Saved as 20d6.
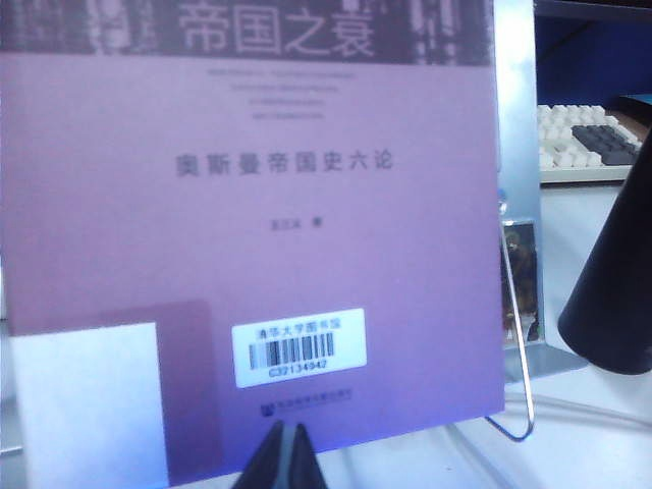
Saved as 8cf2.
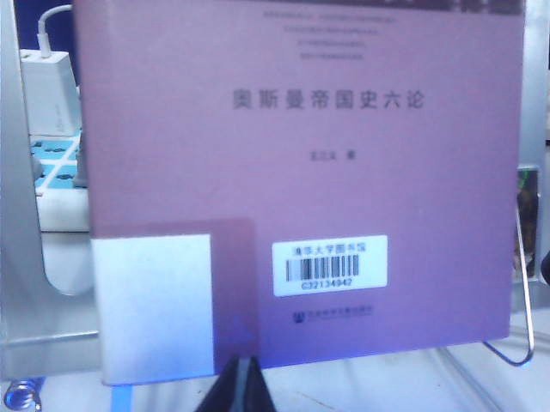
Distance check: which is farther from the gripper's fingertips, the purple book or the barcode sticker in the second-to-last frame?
the purple book
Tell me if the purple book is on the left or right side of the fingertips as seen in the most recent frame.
right
